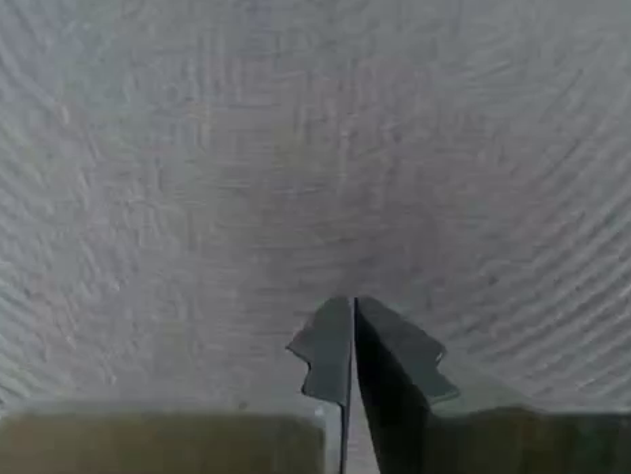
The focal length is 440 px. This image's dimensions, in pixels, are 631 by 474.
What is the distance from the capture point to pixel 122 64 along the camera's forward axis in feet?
0.361

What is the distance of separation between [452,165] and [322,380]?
0.073 metres

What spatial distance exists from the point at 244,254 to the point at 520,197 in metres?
0.075

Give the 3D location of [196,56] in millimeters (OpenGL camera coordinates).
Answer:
(-30, 45, -110)

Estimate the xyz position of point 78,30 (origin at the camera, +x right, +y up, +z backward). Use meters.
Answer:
(-0.059, 0.052, -0.110)

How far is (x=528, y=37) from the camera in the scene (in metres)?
0.108

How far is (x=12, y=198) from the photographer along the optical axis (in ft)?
0.388

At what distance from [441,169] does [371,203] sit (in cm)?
2.0

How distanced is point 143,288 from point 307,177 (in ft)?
0.179

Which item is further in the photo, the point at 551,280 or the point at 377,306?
the point at 551,280

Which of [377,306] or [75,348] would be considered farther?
[75,348]

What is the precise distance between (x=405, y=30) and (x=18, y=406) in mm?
150

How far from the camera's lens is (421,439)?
0.200 ft

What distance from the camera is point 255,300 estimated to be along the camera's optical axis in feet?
0.399

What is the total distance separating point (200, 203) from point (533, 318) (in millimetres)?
96

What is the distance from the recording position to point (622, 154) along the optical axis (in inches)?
4.45

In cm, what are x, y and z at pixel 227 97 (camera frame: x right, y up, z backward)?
(-2.2, 3.5, -11.2)

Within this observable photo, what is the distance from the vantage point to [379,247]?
11.8 cm

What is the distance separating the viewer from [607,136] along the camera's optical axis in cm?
11.2

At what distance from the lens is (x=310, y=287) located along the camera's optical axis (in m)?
0.121
